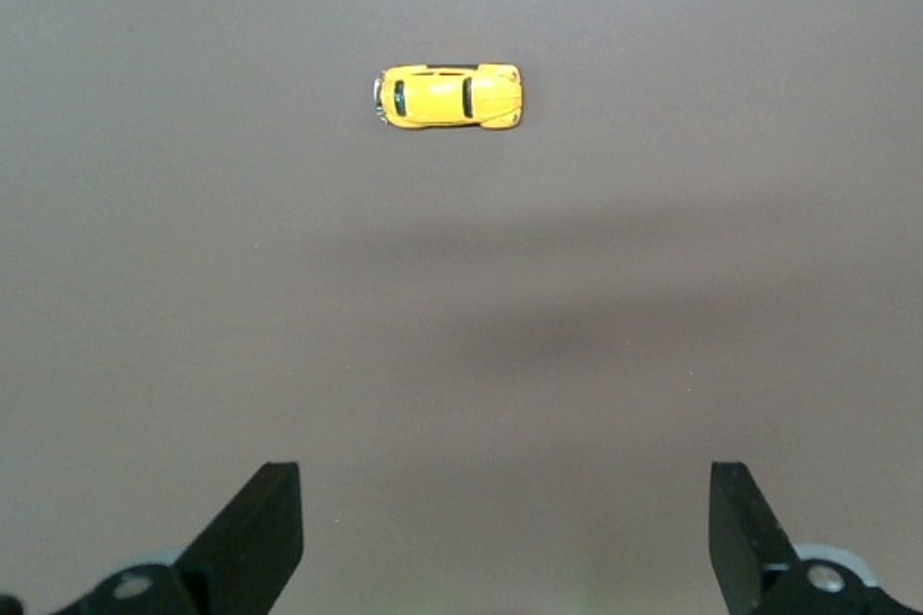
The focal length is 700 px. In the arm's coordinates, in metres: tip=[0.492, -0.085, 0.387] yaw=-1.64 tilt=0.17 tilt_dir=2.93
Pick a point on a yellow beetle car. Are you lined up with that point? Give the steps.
Yellow beetle car: pixel (416, 97)
Where the gripper would land: (550, 166)
Gap right in the picture ≈ -0.094 m
Gap up in the picture ≈ 0.059 m
Picture right, in the arm's axes = (cos(yaw), sin(yaw)) = (cos(-1.64), sin(-1.64)) = (-0.069, -0.998)
Picture up, in the arm's axes = (-sin(yaw), cos(yaw)) = (0.998, -0.069)
Move = gap right · picture right + gap up · picture up = -0.094 · (-0.069, -0.998) + 0.059 · (0.998, -0.069) = (0.065, 0.090) m
Target = tip + move = (0.492, -0.085) + (0.065, 0.090) = (0.557, 0.005) m
Length of the move = √(0.065² + 0.090²) = 0.111 m
Lined up (within 0.02 m)? 0.111 ≥ 0.02, so no
